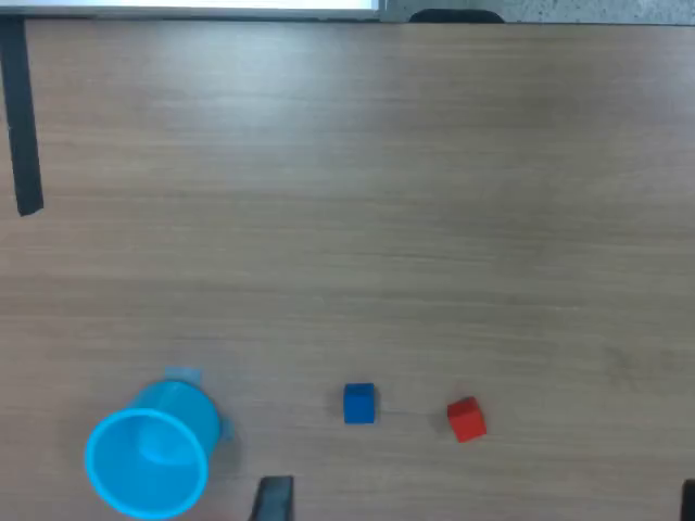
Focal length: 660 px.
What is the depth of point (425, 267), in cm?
55.4
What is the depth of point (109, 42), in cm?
52.4
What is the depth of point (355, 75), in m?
0.518
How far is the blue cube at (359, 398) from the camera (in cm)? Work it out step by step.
Real span ≈ 3.4 cm
Edges: (359, 383), (359, 423)
Span in pixels = 423 - 383 = 40 px
Distance = focal length × real span / span in pixels = 660 × 3.4 / 40 = 56.1 cm
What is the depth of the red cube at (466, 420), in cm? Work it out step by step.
Real span ≈ 3.3 cm
Edges: (459, 400), (473, 437)
Span in pixels = √((473 - 459)² + (437 - 400)²) = 40 px
Distance = focal length × real span / span in pixels = 660 × 3.3 / 40 = 54.5 cm
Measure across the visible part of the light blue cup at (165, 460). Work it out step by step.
Real span ≈ 9.4 cm
Edges: (125, 408), (196, 500)
Span in pixels = √((196 - 125)² + (500 - 408)²) = 116 px
